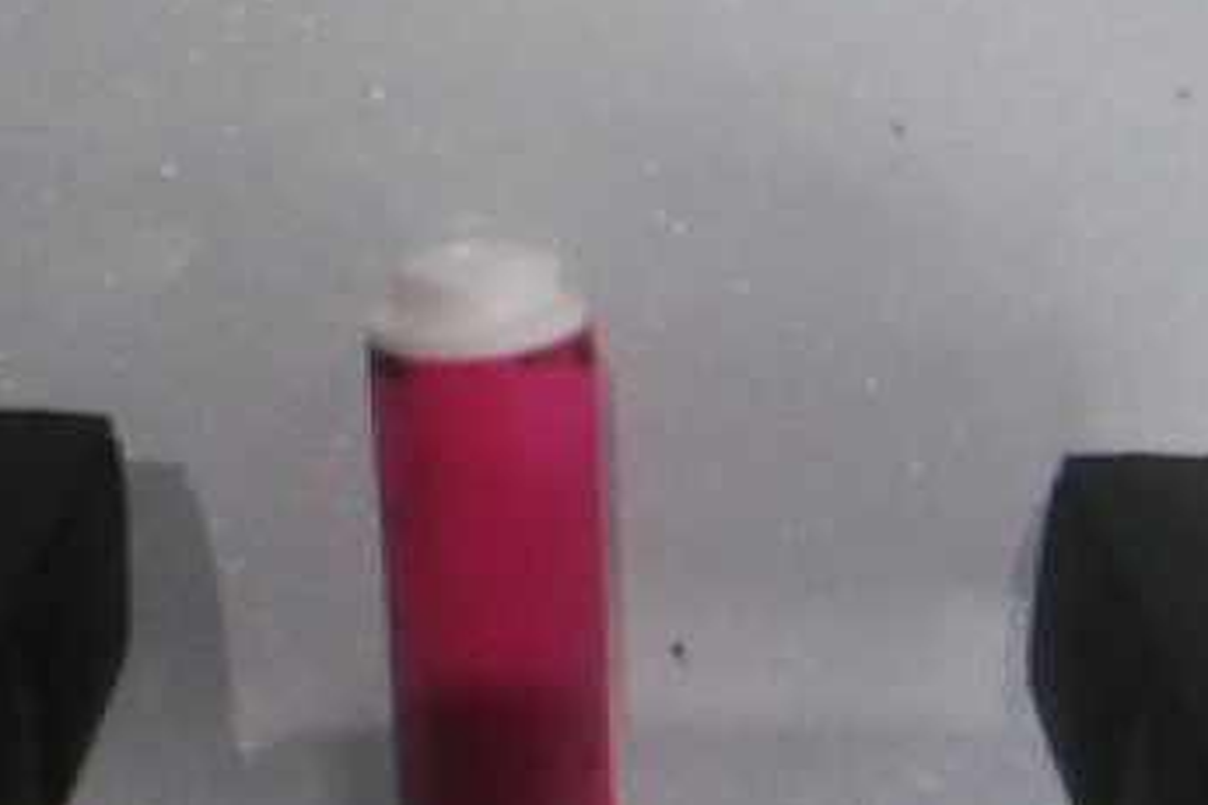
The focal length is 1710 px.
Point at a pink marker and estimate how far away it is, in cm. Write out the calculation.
Pixel: (481, 344)
Opposite edges: (393, 665), (607, 656)
Size in the image = √((607 − 393)² + (665 − 656)²) = 214 px
True size ≈ 1.5 cm
Distance from the camera = focal length × true size ÷ size in the image = 1710 × 1.5 ÷ 214 = 12.0 cm
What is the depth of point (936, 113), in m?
0.130
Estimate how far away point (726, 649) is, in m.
0.133
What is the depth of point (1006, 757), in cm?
13.5
